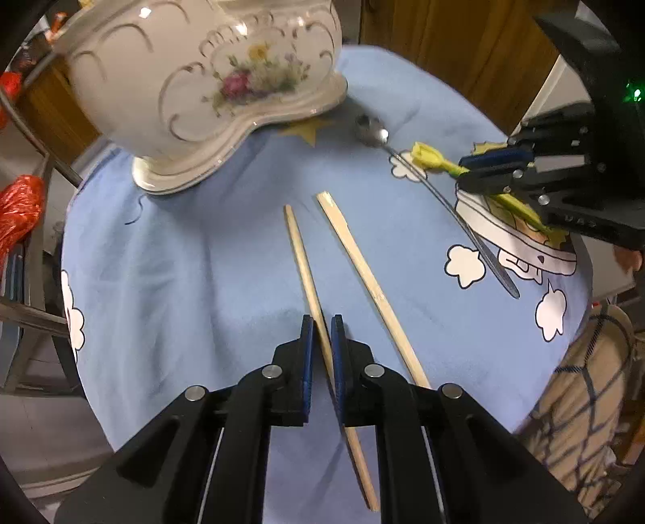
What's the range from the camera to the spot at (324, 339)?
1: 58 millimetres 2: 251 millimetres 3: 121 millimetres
3

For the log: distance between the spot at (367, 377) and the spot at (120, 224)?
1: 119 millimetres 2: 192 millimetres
2

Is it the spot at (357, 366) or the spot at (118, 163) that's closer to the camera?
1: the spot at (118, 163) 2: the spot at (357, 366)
2

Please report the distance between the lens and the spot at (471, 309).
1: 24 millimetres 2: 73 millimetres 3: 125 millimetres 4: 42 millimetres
3

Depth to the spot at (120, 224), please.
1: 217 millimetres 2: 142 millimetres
2

